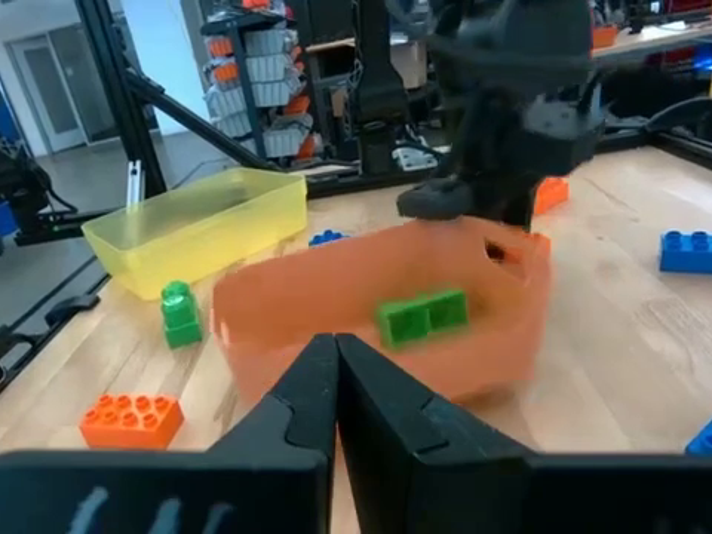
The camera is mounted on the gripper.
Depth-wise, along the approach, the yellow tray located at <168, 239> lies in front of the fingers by 15.7 in.
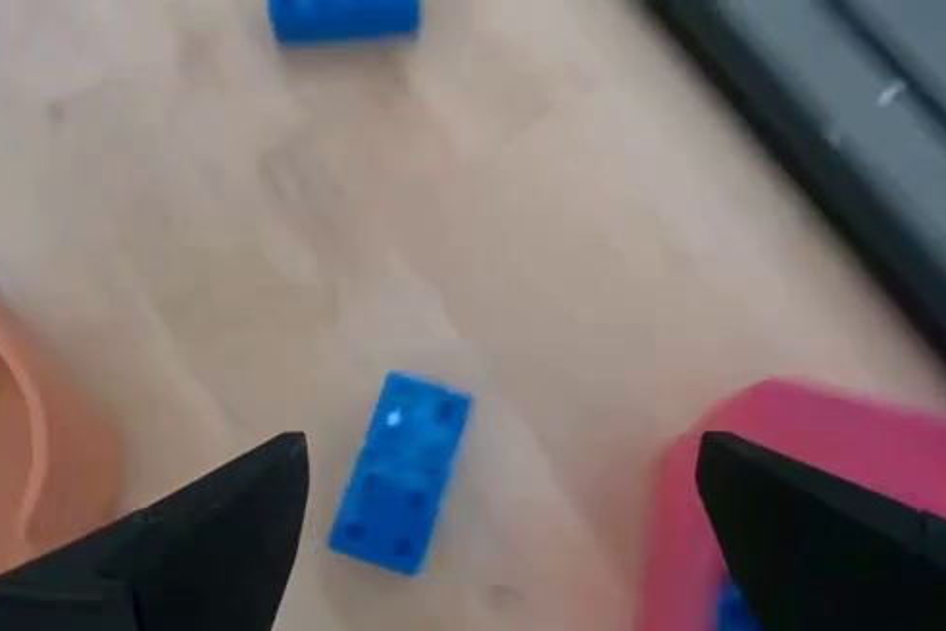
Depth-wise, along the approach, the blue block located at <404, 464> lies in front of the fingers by 3.4 in.
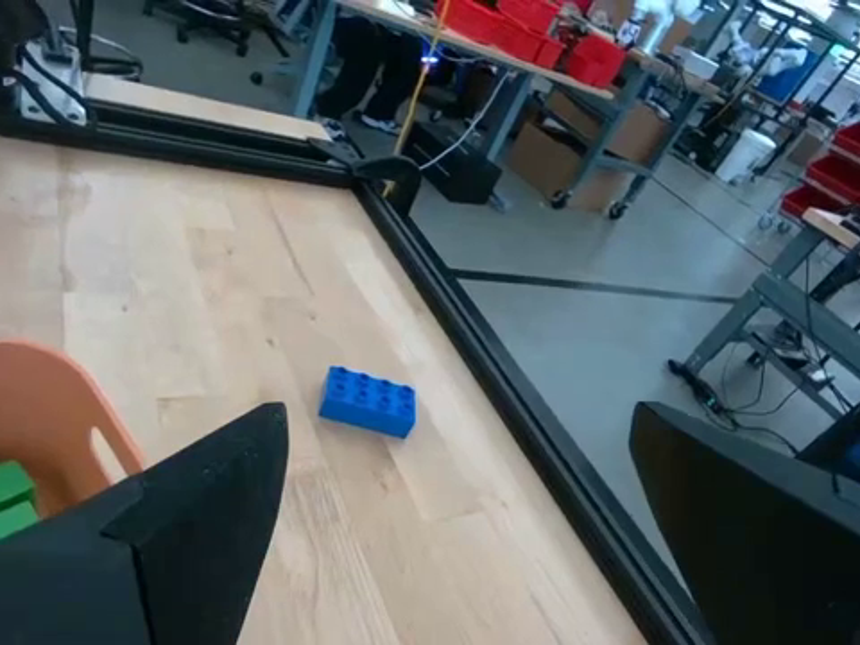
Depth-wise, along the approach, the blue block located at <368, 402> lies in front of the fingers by 9.7 in.
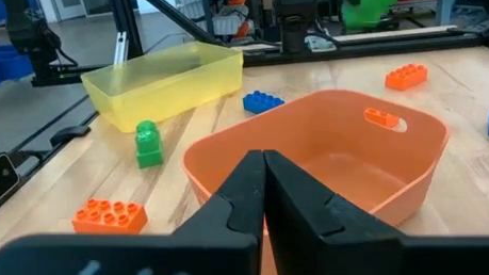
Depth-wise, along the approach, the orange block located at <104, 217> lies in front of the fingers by 6.8 in.
